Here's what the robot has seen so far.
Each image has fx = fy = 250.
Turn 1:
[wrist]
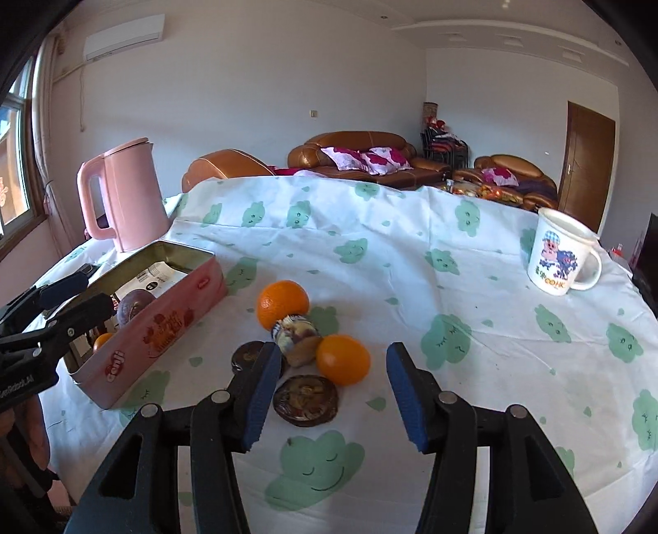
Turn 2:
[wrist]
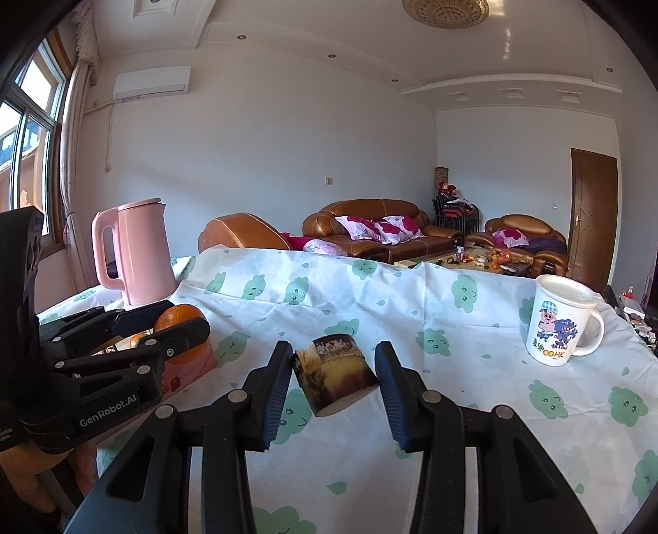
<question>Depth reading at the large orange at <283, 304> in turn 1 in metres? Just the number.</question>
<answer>0.20</answer>
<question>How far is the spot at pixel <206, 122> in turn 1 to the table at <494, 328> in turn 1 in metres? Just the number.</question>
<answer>2.66</answer>
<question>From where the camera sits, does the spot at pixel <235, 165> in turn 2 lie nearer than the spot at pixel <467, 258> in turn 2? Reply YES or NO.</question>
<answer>NO</answer>
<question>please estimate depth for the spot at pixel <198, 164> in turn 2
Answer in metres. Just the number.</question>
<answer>2.03</answer>
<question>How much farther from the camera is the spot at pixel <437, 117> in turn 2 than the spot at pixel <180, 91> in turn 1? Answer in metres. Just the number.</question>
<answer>2.32</answer>
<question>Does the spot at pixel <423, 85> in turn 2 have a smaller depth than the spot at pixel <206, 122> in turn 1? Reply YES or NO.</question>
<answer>NO</answer>
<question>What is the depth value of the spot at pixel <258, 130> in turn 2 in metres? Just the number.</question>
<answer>2.27</answer>
